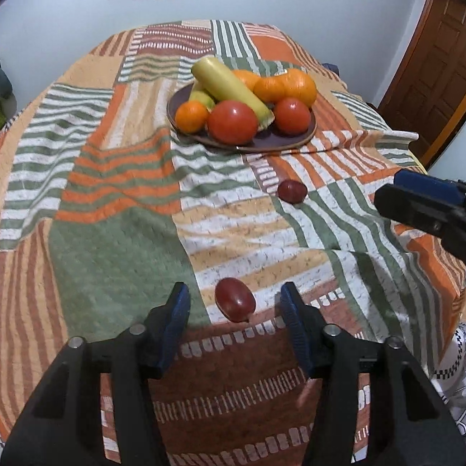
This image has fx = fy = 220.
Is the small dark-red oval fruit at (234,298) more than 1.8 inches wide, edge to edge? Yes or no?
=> no
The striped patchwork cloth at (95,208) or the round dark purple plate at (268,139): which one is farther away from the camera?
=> the round dark purple plate
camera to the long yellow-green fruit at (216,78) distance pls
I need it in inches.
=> 7.9 inches
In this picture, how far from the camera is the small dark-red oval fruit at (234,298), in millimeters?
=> 120 millimeters
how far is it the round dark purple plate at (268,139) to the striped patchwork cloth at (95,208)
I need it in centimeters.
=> 19.1 centimeters
